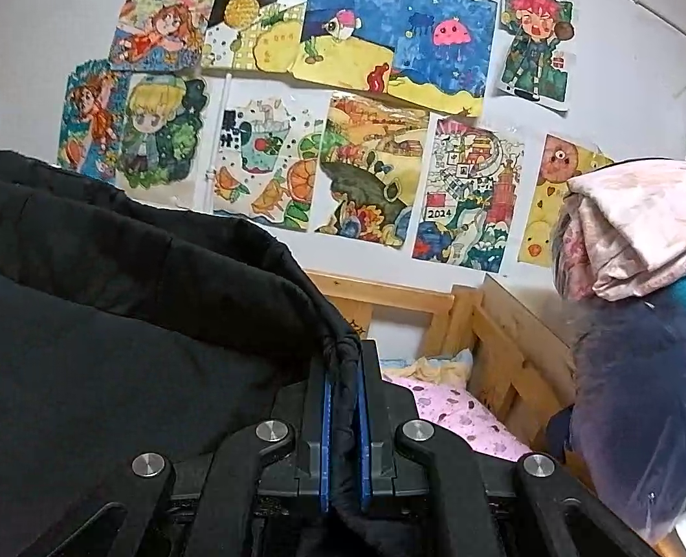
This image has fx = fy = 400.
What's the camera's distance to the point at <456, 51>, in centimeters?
The distance between the lens and the point at <456, 51> is 87.2 cm.
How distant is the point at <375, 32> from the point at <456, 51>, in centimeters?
The direct distance between the point at <456, 51> and the point at <375, 32> works out to 21.5 cm.
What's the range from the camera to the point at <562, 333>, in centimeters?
The camera sees the point at <562, 333> at a depth of 66.7 cm.
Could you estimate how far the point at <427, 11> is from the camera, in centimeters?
The estimated depth of the point at <427, 11> from the camera is 84.0 cm.
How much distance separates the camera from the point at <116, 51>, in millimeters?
Seen from the camera, the point at <116, 51> lies at a depth of 861 mm.
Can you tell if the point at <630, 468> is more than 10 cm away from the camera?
yes
